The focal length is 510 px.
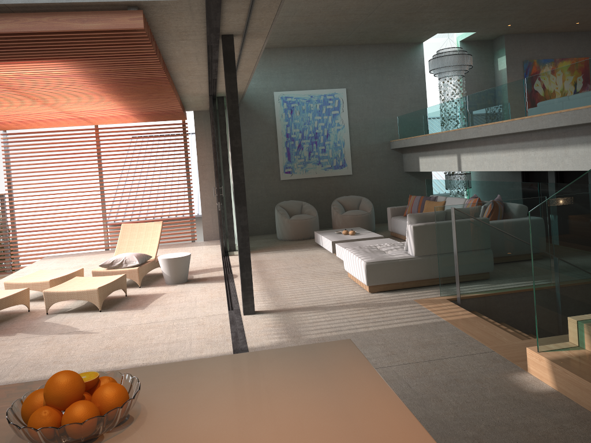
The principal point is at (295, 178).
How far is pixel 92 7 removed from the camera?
4171mm

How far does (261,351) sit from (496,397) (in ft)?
6.94

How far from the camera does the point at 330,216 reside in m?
12.1

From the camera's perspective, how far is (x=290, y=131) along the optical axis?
39.0 ft

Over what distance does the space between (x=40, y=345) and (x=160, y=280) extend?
2747mm

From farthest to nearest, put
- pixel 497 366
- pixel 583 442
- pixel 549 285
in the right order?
pixel 497 366 > pixel 549 285 > pixel 583 442

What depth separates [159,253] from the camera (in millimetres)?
10297

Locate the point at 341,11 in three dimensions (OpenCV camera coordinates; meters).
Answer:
(0.84, -3.07, 9.35)

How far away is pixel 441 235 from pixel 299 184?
6.62m

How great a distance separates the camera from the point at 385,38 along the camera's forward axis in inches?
463

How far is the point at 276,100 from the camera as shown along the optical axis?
11.8 metres

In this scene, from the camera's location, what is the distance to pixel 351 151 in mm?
12153

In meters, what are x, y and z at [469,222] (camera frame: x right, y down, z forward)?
(1.90, 0.48, 5.58)

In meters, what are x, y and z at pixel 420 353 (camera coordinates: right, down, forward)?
(0.97, 1.36, 3.97)

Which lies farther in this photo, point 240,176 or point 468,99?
point 468,99

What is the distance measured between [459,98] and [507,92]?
1.50m

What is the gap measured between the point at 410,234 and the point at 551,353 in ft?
8.86

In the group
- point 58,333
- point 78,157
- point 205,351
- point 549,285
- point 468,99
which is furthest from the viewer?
point 78,157

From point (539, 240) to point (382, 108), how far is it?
9.14m

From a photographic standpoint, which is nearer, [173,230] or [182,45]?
[182,45]

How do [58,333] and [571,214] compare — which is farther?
[58,333]

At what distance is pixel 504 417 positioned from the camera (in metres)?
2.93

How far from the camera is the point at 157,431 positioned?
4.13 feet
